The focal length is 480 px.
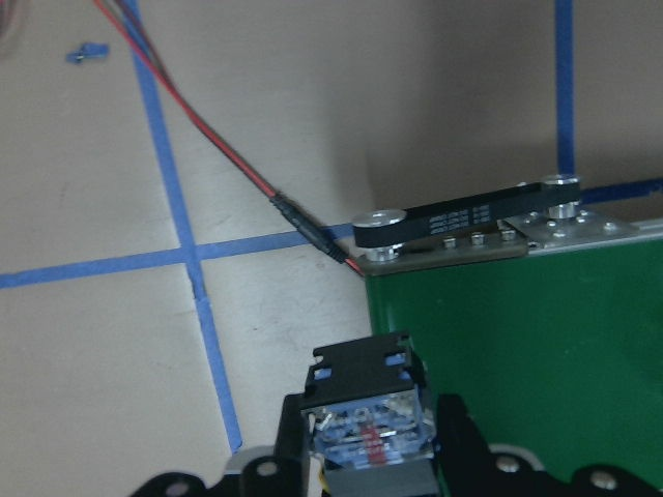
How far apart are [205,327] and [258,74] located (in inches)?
6.59

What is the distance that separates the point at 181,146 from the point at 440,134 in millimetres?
156

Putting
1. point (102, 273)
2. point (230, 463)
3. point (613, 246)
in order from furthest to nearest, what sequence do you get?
1. point (102, 273)
2. point (613, 246)
3. point (230, 463)

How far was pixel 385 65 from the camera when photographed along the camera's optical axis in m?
0.28

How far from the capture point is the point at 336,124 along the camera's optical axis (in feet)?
0.94

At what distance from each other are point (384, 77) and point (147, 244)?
181 millimetres

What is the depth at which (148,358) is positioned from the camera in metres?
0.33

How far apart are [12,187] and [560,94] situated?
338 millimetres

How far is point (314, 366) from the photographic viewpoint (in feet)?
0.49

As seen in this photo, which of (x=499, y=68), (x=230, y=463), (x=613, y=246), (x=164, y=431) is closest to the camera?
(x=230, y=463)

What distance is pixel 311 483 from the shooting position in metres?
0.11

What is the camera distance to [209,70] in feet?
0.92

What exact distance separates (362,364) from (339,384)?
0.43 inches

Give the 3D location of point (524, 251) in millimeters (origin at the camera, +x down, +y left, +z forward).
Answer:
(0, -92, 231)

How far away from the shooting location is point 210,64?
0.28 meters

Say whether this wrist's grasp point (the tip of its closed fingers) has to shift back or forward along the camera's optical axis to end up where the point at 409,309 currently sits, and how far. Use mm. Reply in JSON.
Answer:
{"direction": "forward", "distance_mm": 80}

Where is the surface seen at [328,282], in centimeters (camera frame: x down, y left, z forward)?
(2.1, 0.4, 31.4)

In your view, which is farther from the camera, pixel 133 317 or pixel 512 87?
pixel 133 317

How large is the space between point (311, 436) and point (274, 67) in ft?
0.71

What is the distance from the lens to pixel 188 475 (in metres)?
0.11

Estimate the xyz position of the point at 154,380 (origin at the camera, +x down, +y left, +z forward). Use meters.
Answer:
(0.091, 0.126, 0.337)

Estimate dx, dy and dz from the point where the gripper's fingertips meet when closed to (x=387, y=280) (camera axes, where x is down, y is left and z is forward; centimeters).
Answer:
(-4.3, -1.4, 7.6)

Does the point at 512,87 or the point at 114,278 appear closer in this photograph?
the point at 512,87

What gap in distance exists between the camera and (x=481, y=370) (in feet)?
0.82

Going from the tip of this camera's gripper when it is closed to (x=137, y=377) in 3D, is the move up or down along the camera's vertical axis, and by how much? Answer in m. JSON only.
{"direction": "down", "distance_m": 0.032}

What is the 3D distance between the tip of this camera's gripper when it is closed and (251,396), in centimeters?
19.8

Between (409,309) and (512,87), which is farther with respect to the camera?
(512,87)
